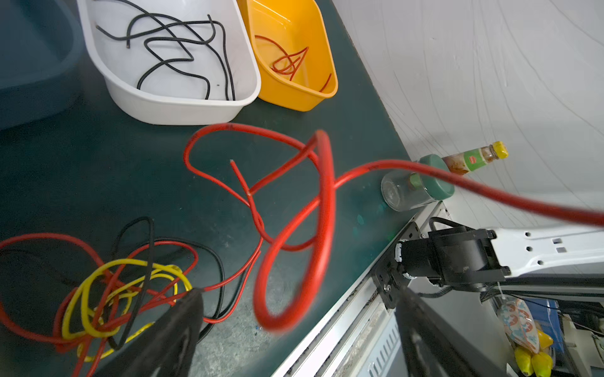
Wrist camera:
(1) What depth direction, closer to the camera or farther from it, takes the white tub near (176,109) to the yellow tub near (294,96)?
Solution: Farther.
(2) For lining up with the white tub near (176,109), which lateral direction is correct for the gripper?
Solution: Left.
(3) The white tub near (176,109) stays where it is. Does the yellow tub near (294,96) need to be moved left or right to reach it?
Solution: Left.
